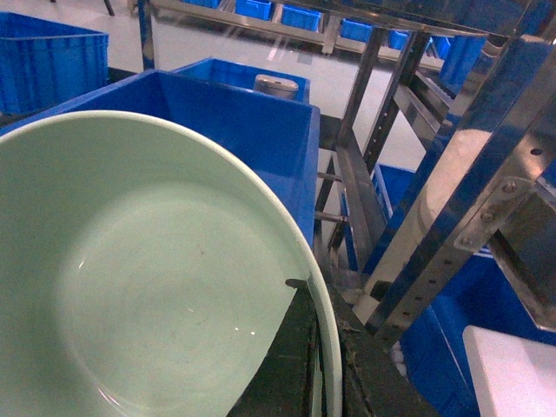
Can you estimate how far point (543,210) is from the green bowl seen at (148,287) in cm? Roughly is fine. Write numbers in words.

Forty-four centimetres.

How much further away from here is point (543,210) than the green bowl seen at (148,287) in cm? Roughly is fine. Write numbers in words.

Twenty-seven centimetres.

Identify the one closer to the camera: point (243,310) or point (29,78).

Point (243,310).

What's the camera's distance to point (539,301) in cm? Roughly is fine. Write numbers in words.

Forty centimetres.

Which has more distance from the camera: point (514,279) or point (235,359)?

Point (514,279).

